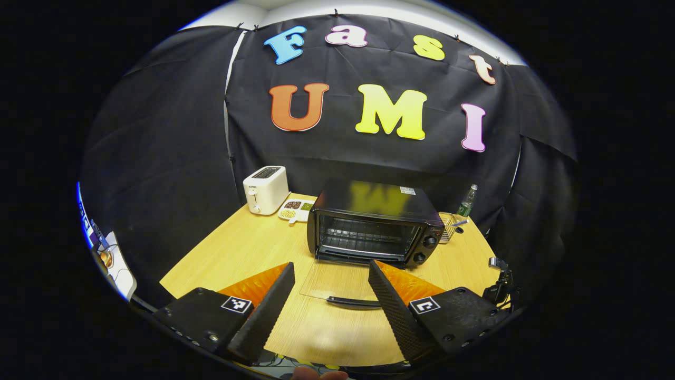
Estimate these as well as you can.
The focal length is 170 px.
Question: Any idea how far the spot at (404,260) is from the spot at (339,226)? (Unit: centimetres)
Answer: 22.4 centimetres

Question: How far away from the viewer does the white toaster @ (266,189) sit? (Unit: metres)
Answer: 0.556 metres

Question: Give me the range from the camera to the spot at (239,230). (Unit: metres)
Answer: 0.505 metres

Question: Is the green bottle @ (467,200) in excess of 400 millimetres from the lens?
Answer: yes

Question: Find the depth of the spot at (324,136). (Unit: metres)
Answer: 0.735 metres

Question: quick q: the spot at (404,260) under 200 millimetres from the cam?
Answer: no

